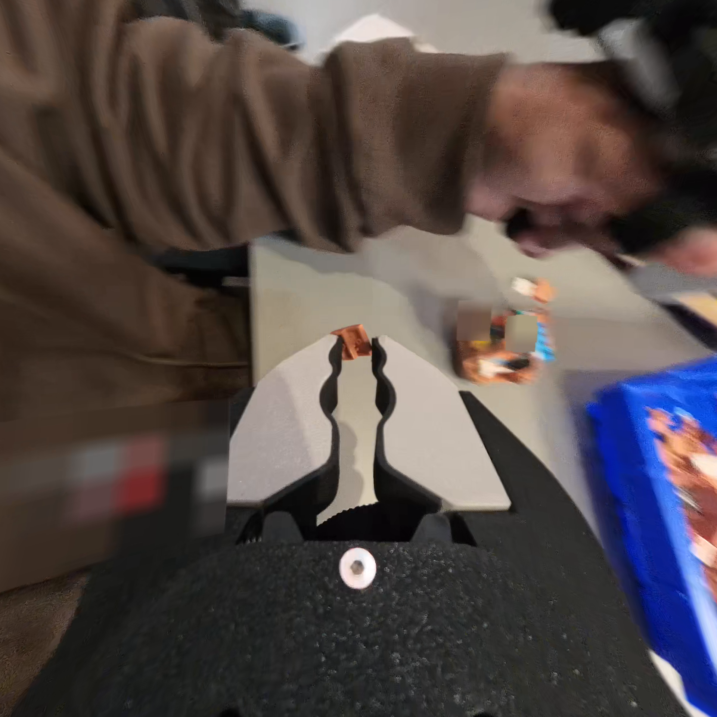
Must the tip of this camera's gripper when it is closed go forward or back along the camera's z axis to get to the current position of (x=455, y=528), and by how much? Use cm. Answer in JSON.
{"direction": "back", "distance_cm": 8.2}

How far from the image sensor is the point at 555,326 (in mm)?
304

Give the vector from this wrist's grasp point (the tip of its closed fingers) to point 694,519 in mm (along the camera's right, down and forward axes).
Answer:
(279, 142, 105)

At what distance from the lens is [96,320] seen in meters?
0.174

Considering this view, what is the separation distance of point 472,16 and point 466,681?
0.732 m

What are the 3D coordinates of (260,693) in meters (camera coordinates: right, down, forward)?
(-0.012, 0.042, 0.038)

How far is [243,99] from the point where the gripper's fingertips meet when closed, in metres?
0.150

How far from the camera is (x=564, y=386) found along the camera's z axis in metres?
0.284

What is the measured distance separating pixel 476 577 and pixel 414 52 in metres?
0.213

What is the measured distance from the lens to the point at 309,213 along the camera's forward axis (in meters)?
0.195

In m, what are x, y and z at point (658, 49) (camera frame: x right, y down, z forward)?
(0.098, -0.101, 0.098)

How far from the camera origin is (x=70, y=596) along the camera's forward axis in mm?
155

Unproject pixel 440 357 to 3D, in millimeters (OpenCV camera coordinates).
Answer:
(73, 0, 267)

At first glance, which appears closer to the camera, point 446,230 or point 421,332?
point 446,230

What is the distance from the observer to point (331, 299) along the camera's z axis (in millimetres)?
263

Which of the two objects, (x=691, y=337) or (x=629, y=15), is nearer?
(x=629, y=15)

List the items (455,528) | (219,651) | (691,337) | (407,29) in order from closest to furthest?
(219,651) < (455,528) < (691,337) < (407,29)

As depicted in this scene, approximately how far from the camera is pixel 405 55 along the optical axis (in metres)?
0.147

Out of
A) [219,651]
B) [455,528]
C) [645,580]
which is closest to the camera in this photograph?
[219,651]

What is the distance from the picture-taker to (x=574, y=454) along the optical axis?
26.4cm

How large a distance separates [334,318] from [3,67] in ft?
0.720

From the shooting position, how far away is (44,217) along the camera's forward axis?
15.4 cm

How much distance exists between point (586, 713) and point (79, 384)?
0.734 ft

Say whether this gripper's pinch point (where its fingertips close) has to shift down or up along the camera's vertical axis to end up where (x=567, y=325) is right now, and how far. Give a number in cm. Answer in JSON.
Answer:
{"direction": "up", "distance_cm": 2.5}

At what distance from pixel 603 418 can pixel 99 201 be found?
411mm

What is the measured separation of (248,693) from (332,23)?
59.2 centimetres
